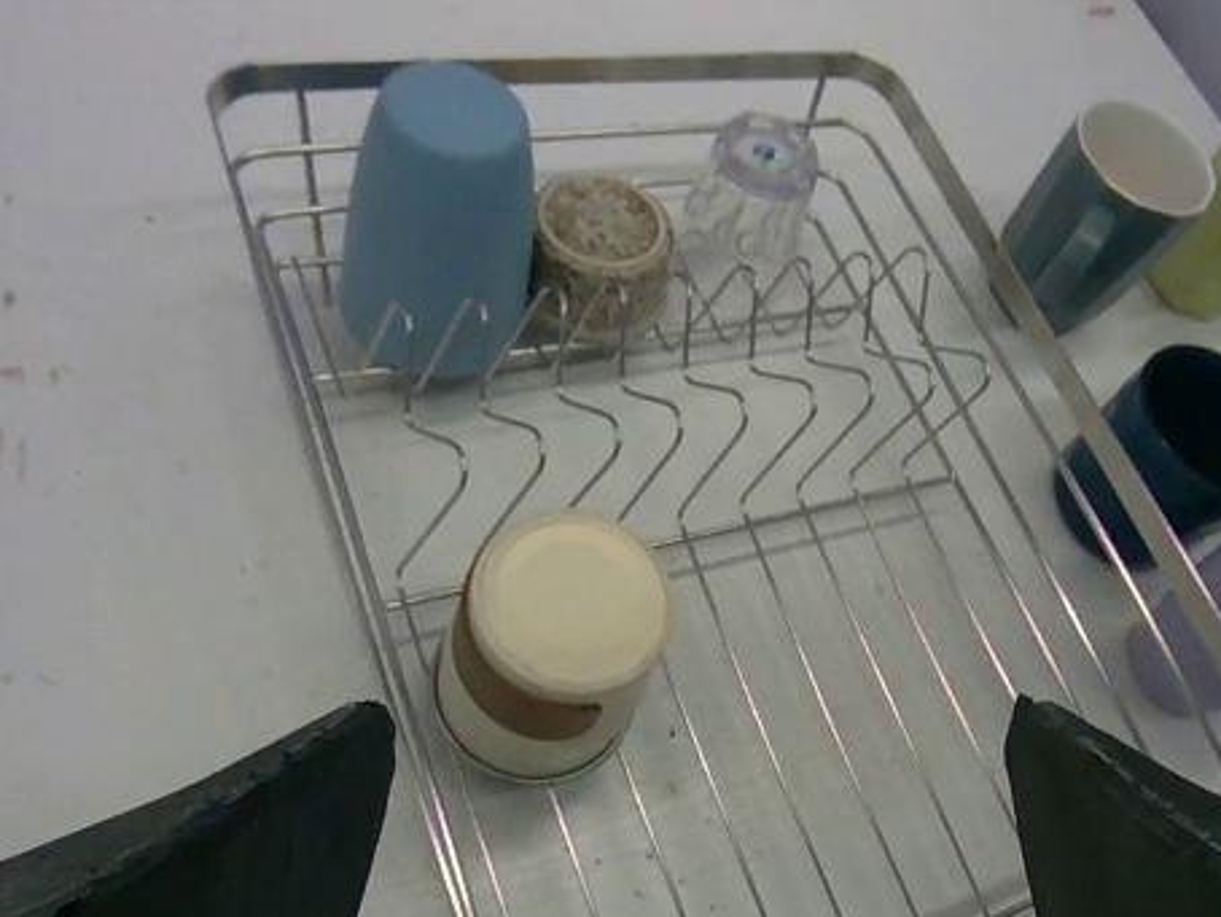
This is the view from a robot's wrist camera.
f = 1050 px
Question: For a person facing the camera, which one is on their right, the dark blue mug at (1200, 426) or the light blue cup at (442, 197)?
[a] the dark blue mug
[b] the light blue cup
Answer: b

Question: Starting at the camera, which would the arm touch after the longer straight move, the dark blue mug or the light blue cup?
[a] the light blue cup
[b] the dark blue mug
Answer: b

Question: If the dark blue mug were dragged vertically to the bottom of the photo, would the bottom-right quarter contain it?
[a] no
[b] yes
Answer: b

